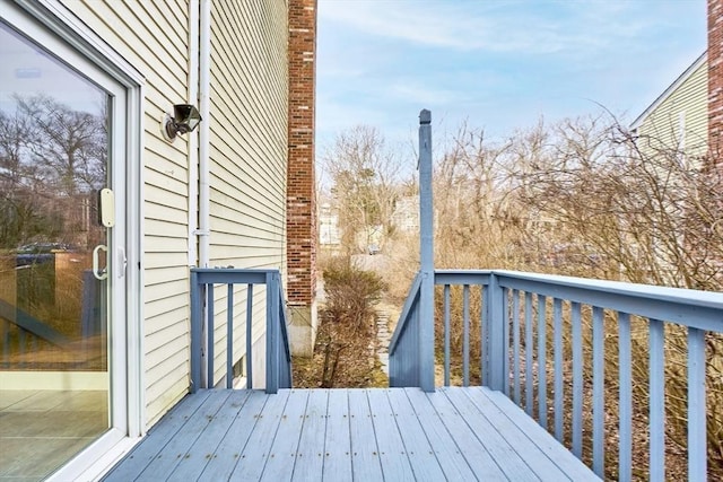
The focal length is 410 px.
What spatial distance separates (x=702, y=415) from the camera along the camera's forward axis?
1.32m

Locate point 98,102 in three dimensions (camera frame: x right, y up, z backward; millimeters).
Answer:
(-1292, 684, -2021)

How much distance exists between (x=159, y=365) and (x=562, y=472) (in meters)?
2.22

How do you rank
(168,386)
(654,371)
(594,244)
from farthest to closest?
(594,244), (168,386), (654,371)

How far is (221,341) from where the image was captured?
12.4 ft

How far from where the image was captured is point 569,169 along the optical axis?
4.10 m

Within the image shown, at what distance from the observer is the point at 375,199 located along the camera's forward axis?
16.2 m

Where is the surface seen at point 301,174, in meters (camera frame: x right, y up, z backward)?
(-1.18, 1.30, -8.00)

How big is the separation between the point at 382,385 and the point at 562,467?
423cm

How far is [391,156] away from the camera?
16922mm

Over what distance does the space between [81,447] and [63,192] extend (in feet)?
3.76

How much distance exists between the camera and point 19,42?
150 centimetres

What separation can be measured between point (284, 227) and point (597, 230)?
5.19 m

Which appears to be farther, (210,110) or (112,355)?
(210,110)

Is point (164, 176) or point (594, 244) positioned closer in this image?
point (164, 176)

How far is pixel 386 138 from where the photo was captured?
1734 centimetres

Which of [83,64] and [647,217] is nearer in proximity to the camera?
[83,64]

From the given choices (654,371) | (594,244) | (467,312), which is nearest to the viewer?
(654,371)

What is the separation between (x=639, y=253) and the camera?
11.9ft

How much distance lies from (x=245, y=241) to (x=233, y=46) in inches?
83.2

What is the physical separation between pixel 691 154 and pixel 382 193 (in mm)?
12683

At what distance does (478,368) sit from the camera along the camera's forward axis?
6633 mm

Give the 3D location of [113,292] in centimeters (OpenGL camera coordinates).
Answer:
(-126, -26, -209)
